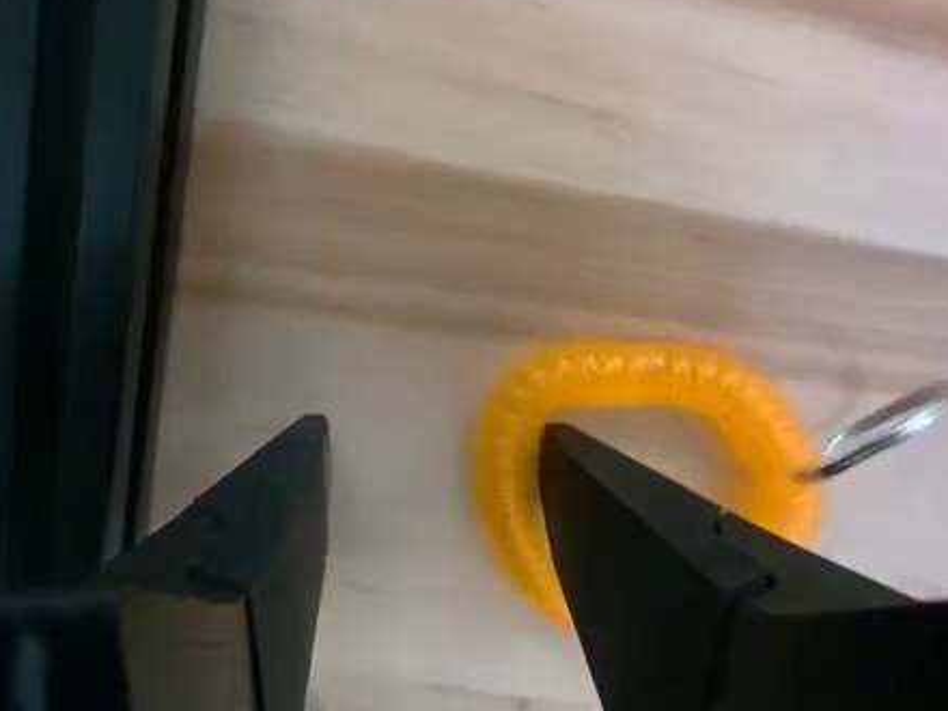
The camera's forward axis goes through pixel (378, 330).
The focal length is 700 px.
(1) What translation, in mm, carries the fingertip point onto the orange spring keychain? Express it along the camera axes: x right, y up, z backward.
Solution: [32, 12, -2]
